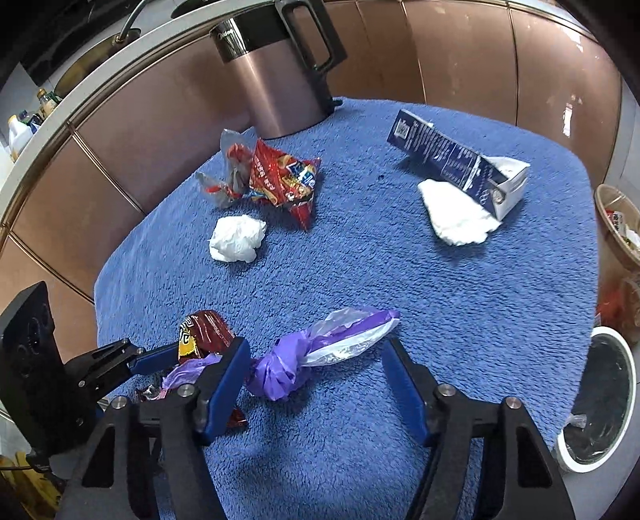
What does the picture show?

Black and blue robot grippers reach over a table covered with a blue towel, where wrappers, crumpled white tissues, a small box and a kettle-like jug are lying or standing.

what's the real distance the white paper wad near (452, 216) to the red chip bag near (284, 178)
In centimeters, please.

14.2 cm

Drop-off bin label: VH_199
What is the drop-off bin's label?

The drop-off bin's label is VH_199.

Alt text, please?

Robot grippers handle litter on a blue towel-covered table.

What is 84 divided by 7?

12

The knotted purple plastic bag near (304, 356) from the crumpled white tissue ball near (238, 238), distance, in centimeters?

11.8 cm

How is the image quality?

Clear and well lit

